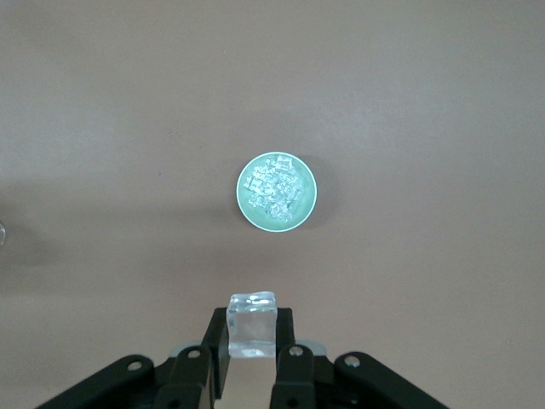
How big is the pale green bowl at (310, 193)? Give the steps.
Real size ≈ 13.7 cm
Opposite edges: (236, 192), (317, 192)
Size in pixels = 317 - 236 = 81 px
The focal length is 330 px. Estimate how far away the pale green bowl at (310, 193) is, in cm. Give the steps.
Distance from the camera = focal length * real size / size in pixels = 330 * 13.7 / 81 = 55.8 cm
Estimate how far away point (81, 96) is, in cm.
60.5
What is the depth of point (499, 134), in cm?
55.7
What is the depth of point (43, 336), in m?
0.689
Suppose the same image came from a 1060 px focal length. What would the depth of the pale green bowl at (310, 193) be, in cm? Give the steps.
Distance from the camera = focal length * real size / size in pixels = 1060 * 13.7 / 81 = 179.3 cm
